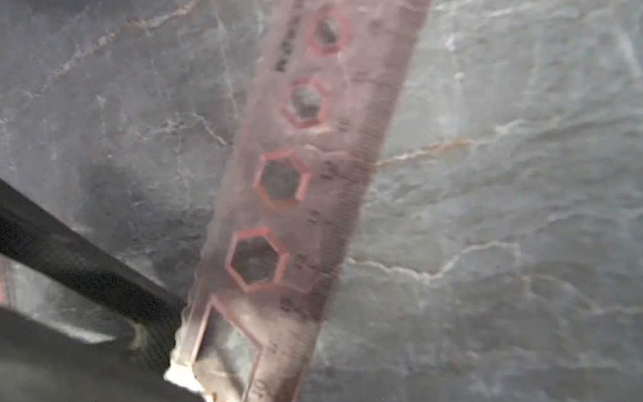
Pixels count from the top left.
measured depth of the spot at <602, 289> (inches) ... 3
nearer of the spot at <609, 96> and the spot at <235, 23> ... spot at <609, 96>
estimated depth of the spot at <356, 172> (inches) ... 4
